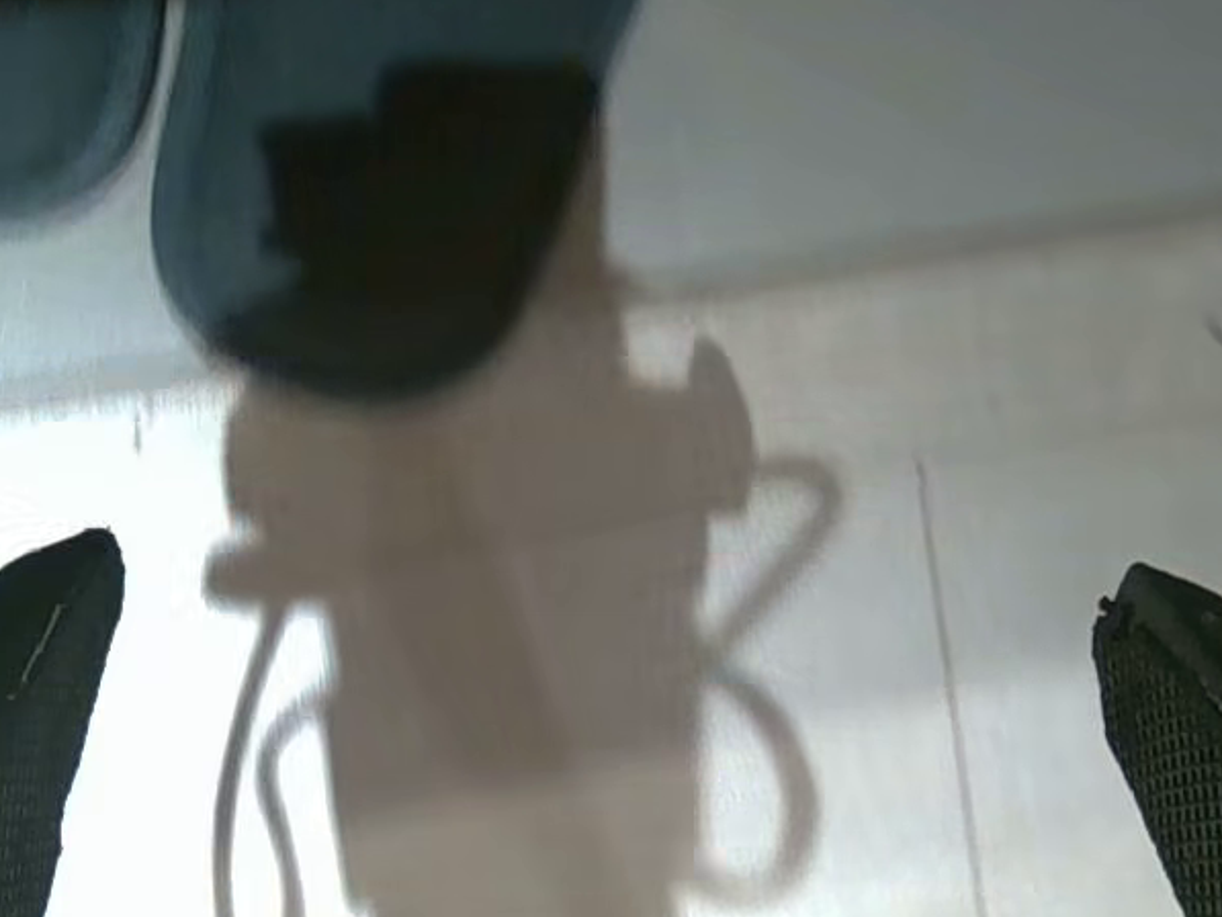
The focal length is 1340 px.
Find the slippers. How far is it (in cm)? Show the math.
Pixel: (387, 203)
Opposite edges: (173, 82), (582, 166)
Size in the image = sqrt((582 - 173)**2 + (166 - 82)**2) = 418 px
True size ~ 8.7 cm
Distance = focal length * true size / size in the image = 1340 * 8.7 / 418 = 27.9 cm
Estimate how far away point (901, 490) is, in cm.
40.4
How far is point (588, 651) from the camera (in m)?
0.390
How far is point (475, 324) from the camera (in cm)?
28.5
